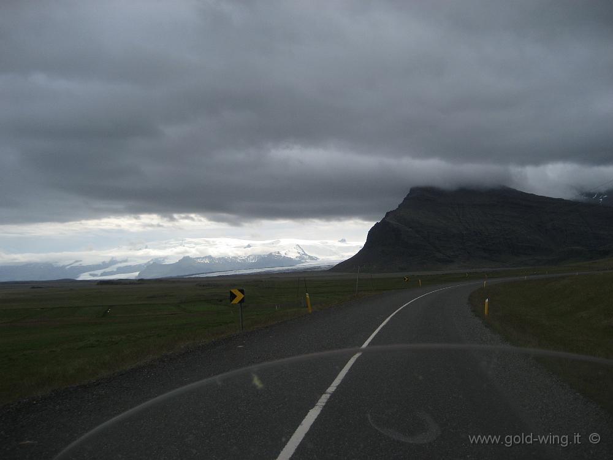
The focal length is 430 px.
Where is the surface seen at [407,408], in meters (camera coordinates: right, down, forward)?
(1.60, 2.83, 6.78)

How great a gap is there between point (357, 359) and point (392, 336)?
166 inches

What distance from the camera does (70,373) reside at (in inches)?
426

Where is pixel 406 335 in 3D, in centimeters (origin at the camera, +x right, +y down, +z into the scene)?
(346, 365, 1476)

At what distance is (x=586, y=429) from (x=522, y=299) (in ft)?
121

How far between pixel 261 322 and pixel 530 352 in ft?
41.1

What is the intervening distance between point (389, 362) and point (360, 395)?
2.89m

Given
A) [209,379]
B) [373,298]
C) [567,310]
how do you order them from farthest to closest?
[373,298] > [567,310] > [209,379]

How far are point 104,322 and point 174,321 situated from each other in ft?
28.3

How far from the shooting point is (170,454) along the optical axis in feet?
17.7

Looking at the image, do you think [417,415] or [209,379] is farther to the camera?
[209,379]

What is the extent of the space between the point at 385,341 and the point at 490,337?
3620 mm

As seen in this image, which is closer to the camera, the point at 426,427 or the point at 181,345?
the point at 426,427

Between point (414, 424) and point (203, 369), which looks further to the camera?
point (203, 369)

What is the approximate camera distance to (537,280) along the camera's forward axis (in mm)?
55000

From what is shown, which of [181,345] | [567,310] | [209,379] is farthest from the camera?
[567,310]

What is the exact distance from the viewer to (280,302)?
52.1 meters

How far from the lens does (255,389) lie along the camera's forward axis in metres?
8.19

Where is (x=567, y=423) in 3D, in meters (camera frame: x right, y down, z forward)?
(3.69, 2.73, 6.04)

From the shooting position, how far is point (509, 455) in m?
5.14

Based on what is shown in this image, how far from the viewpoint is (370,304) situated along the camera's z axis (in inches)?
1196

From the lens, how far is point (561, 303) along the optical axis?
101 ft

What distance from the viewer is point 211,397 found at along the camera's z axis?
7.81 metres
